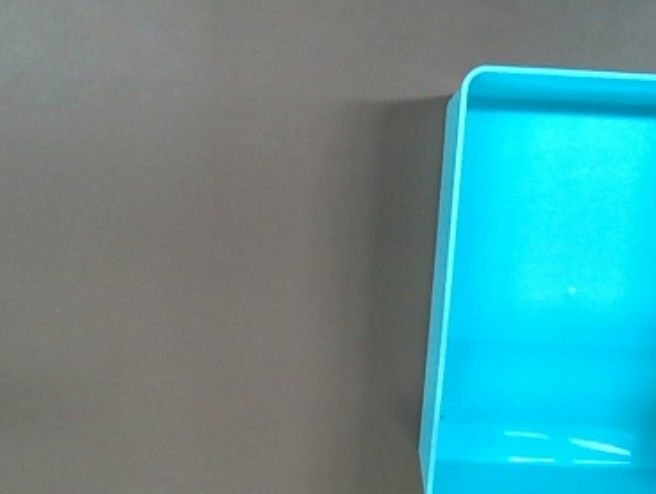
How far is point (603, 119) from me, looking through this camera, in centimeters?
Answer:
49.0
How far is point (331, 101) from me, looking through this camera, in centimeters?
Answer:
46.6
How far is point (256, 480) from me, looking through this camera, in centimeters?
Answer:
51.9
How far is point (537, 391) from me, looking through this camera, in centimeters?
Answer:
52.4
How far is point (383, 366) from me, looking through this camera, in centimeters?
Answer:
50.6
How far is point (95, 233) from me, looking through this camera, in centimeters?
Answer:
47.9
